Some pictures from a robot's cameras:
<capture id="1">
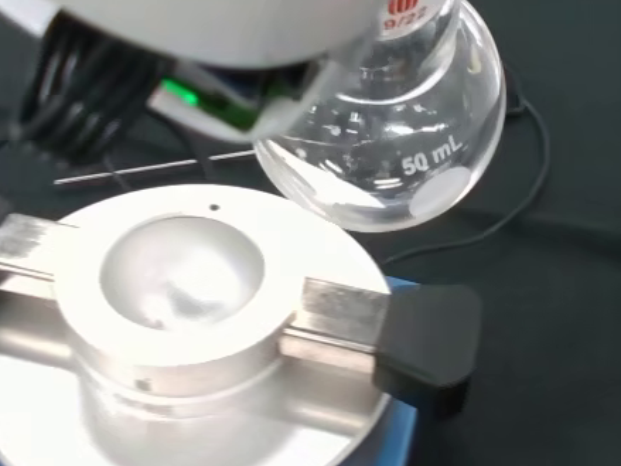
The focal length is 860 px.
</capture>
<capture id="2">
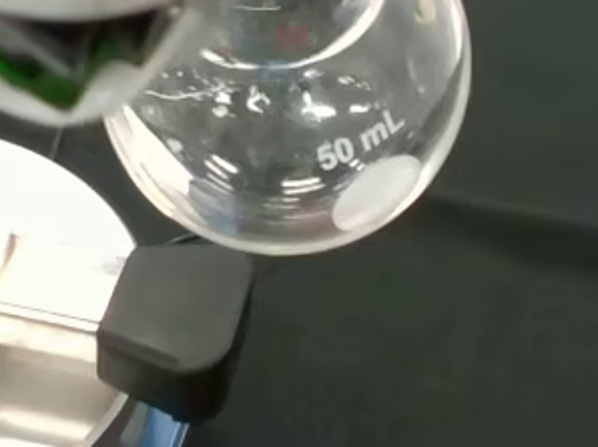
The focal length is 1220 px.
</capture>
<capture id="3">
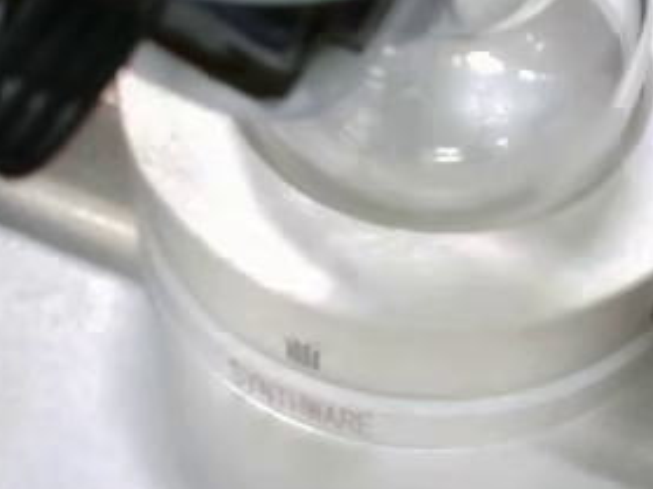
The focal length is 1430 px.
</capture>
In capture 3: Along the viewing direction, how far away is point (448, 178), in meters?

0.156 m

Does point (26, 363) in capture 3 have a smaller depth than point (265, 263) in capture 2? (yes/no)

yes

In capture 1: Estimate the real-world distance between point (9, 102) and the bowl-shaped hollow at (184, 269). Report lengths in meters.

0.293 m

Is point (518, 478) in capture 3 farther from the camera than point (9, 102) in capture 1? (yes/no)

no

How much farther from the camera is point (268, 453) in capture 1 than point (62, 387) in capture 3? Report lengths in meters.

0.082 m

